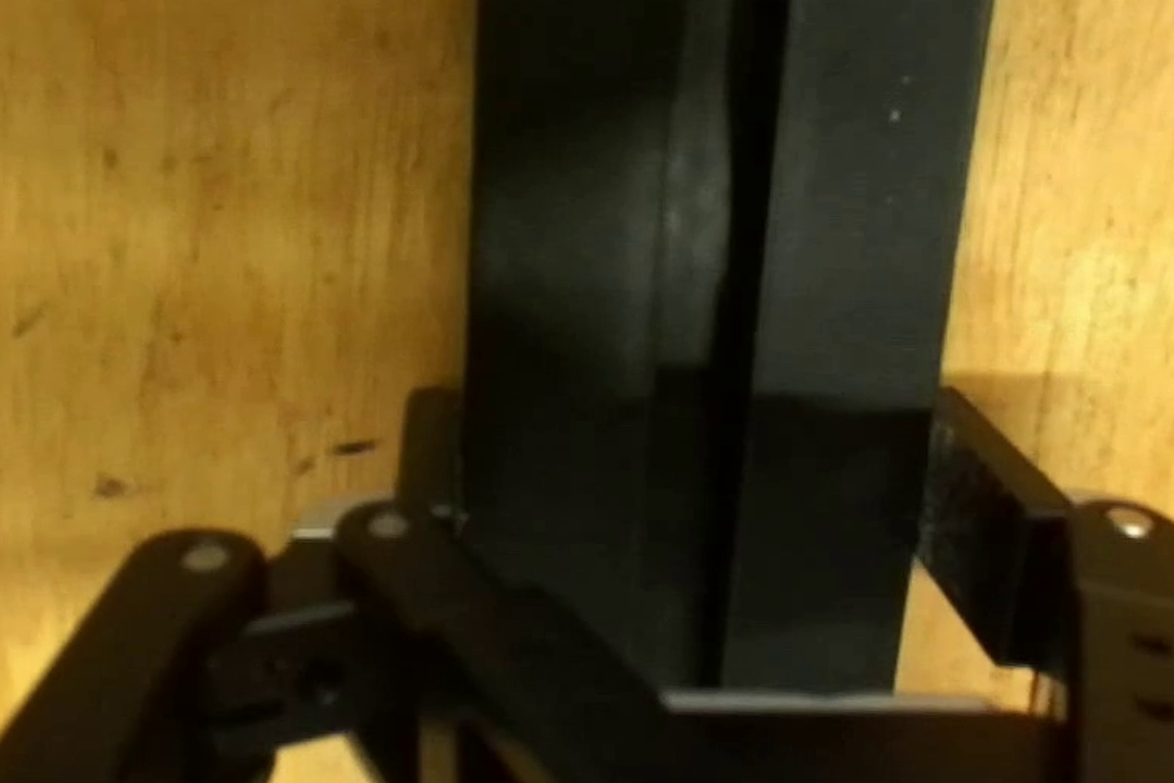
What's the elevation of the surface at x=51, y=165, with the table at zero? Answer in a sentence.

It's 0.0 centimetres up.

